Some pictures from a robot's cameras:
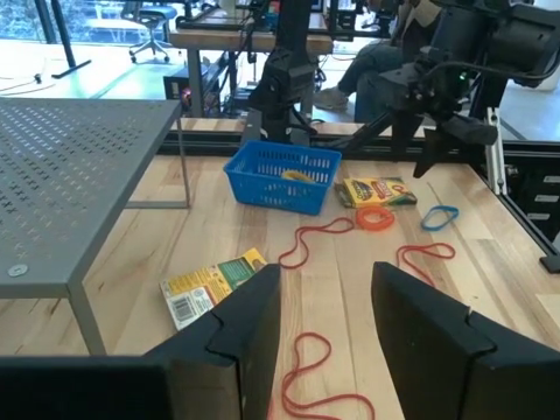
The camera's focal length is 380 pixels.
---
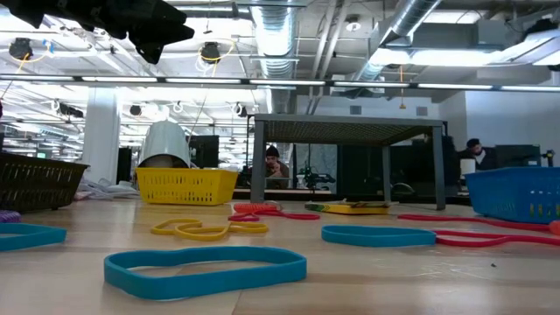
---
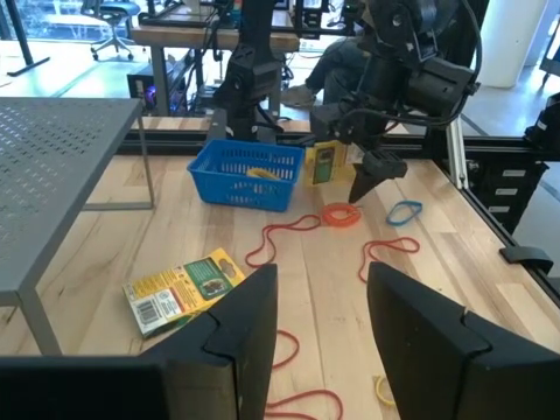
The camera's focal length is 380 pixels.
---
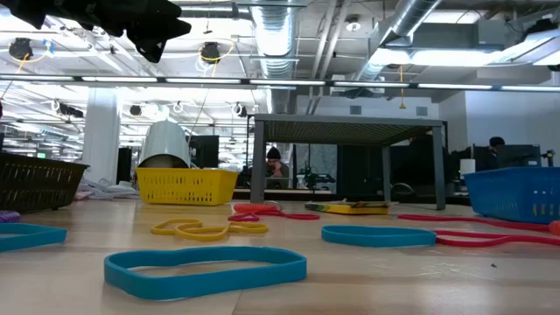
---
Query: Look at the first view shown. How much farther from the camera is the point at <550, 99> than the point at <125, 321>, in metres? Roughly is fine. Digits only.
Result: 3.1
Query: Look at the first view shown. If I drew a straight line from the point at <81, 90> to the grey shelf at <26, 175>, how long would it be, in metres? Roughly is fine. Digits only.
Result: 3.7
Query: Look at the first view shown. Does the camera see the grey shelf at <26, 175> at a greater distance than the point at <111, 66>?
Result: no
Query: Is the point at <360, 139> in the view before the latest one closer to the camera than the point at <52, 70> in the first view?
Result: yes
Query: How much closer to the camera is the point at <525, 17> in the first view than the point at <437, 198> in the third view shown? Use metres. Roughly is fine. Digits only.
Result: 0.2
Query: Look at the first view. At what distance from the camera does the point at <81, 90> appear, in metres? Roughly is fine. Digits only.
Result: 3.5
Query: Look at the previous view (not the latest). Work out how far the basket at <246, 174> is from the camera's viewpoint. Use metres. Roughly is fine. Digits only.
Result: 0.6
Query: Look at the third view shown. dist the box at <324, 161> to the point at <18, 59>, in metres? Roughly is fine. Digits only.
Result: 4.3
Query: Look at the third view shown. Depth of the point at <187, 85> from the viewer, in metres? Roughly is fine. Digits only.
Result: 2.4
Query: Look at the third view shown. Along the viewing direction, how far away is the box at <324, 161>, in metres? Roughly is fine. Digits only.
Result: 0.6
